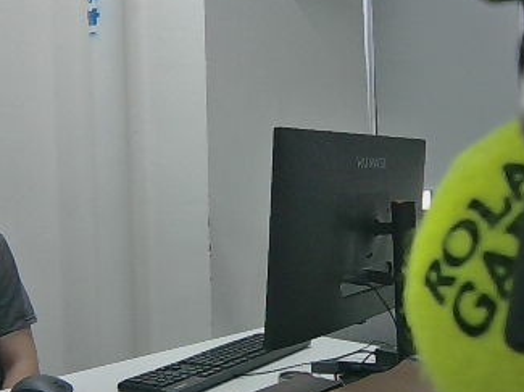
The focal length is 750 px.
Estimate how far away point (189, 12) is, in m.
2.423
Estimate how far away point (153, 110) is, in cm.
253.8
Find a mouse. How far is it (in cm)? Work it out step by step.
Location: (37, 389)
Endpoints: (10, 390), (71, 387)
Size in pixels = sqrt((71 - 10)**2 + (390 - 387)**2) = 61 px
True size ~ 9.9 cm
Depth = focal length * true size / size in pixels = 750 * 9.9 / 61 = 121.7 cm
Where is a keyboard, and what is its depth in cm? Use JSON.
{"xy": [223, 362], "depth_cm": 144.8}
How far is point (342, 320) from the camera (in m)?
1.208
